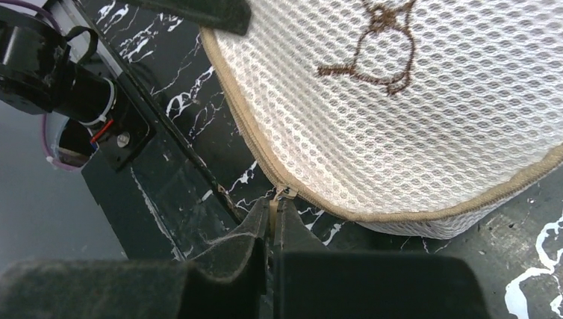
Find the depth of the spot at 332,244. Report lengths in inches. Estimated at 10.0 inches.
Distance of the spot at 478,247 from the lens? Report lengths in inches. Maybe 8.3 inches.
How much further from the camera does the spot at 107,243 appear to be than the spot at 362,17? Report lengths in inches. 9.2 inches behind.
Which one is more distant from the lens: the spot at 359,309 or the spot at 81,93? The more distant is the spot at 81,93.
how far away is the spot at 543,43 from the camera in this shot
Report lengths in inches. It's roughly 4.1 inches from the lens.
